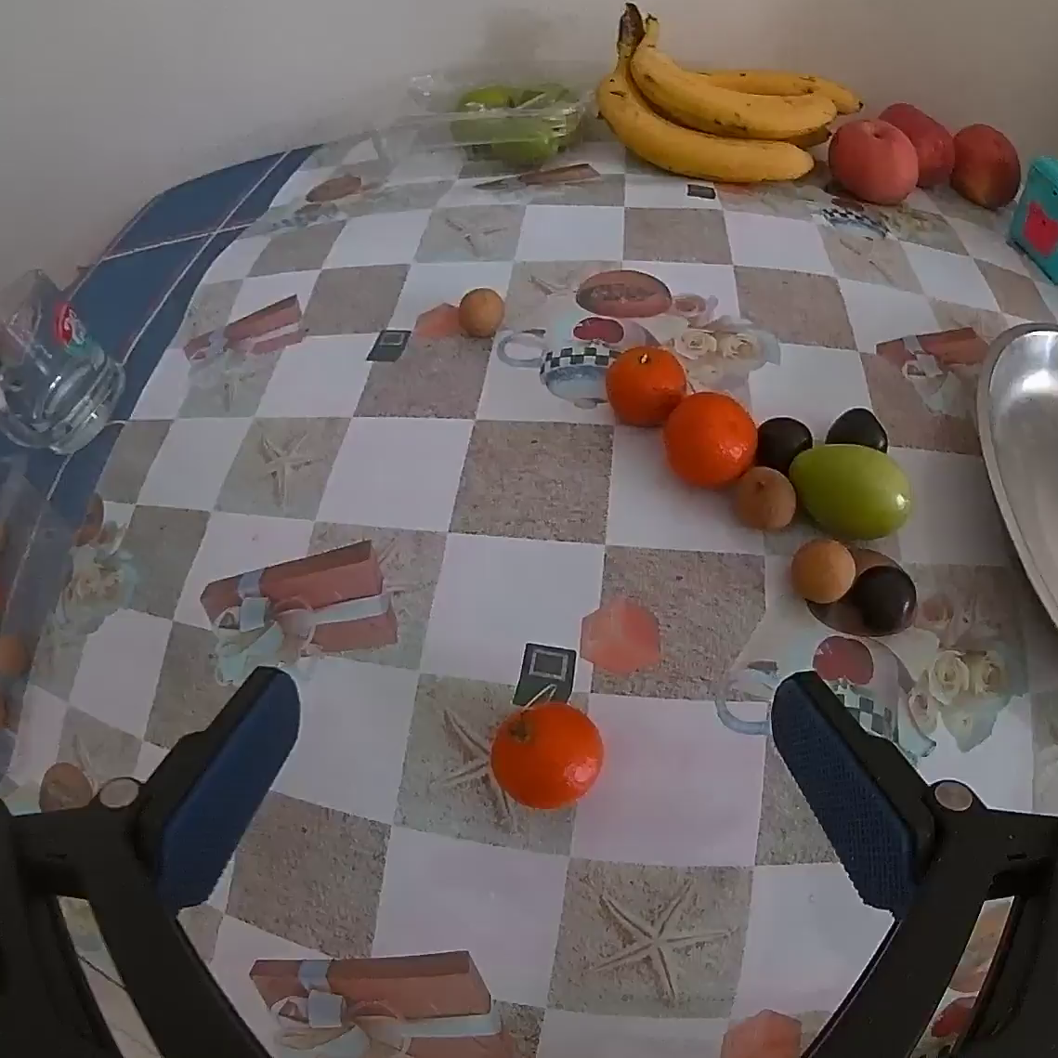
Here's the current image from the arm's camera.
Of the tangerine @ (646,381) and the brown fruit @ (822,569), the camera is farther from the tangerine.
Between the small dark round fruit @ (786,439) and the orange @ (548,750), the more distant from the lens is the small dark round fruit.
